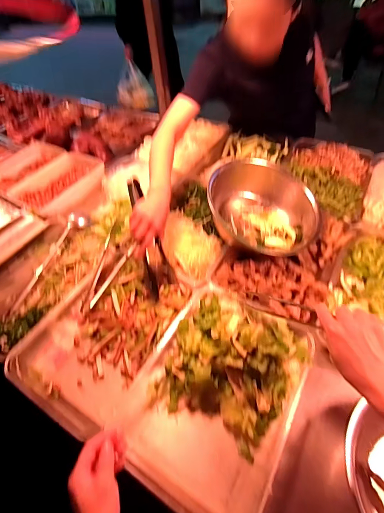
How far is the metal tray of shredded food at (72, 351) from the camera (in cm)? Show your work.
Opposite edges: (54, 421), (190, 287)
Actual span ≈ 41.8 cm
Span in pixels = sqrt((190 - 54)^2 + (421 - 287)^2) = 191 px
Focal length ≈ 310 px
Distance from the camera = focal length * actual span / span in pixels = 310 * 41.8 / 191 = 67.8 cm
